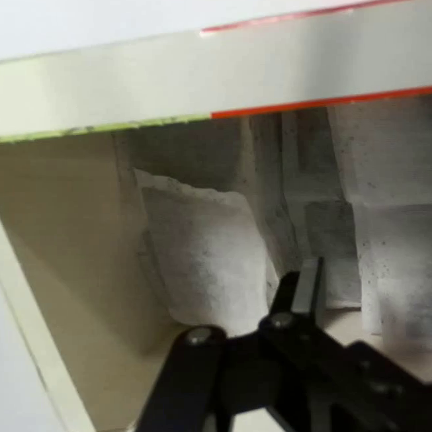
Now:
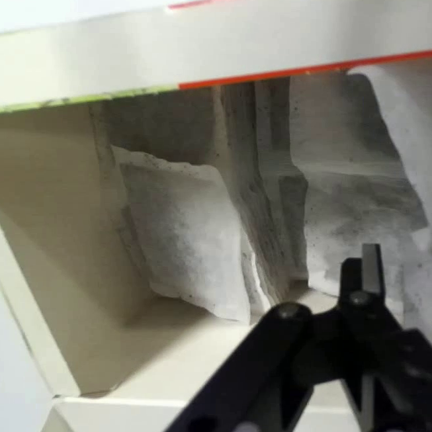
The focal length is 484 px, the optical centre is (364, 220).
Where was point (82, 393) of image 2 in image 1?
[97, 431]
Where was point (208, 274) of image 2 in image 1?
[231, 304]
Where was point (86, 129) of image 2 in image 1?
[108, 152]
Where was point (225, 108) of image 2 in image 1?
[253, 132]
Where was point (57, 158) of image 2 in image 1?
[78, 183]
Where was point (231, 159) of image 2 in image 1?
[258, 185]
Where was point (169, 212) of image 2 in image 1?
[192, 238]
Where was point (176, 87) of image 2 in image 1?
[208, 116]
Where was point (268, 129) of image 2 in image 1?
[297, 153]
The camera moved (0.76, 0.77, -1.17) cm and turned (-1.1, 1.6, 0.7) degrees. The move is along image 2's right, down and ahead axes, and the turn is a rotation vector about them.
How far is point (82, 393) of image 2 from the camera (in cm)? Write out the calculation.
Same point in image 1: (97, 431)
Lens distortion: small
Without the rotation = (97, 431) rotated by (1.1, -1.6, -0.7) degrees = (84, 427)
Parallax in y = 427 - 393 = 34 px
Pixels from centre = 427 - 220 = 207 px
Depth = (focal length · move down - pixels from centre · move ahead) / parallax = (484 · 0.77 - 207 · (-1.17)) / 34 = (372.68 - (-242.19)) / 34 = 614.87 / 34 = 18.1 cm
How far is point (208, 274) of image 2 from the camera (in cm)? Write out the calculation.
Same point in image 1: (231, 304)
Lens distortion: small
Without the rotation = (231, 304) rotated by (1.1, -1.6, -0.7) degrees = (218, 297)
Parallax in y = 297 - 274 = 23 px
Pixels from centre = 297 - 220 = 77 px
Depth = (focal length · move down - pixels from centre · move ahead) / parallax = (484 · 0.77 - 77 · (-1.17)) / 23 = (372.68 - (-90.09)) / 23 = 462.77 / 23 = 20.1 cm
